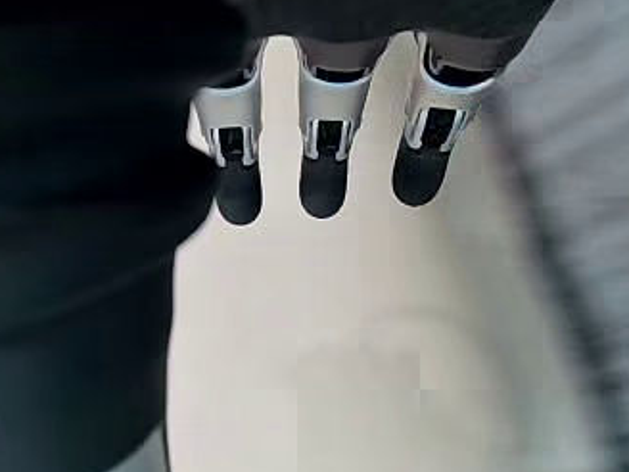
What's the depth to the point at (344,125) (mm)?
approximately 165 mm
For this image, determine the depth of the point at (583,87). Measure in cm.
approximately 61.6 cm
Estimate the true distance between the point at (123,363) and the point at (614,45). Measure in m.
approximately 0.663 m
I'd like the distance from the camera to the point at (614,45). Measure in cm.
approximately 60.7 cm
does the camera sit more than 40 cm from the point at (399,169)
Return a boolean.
false
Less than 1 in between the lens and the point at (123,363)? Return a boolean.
false
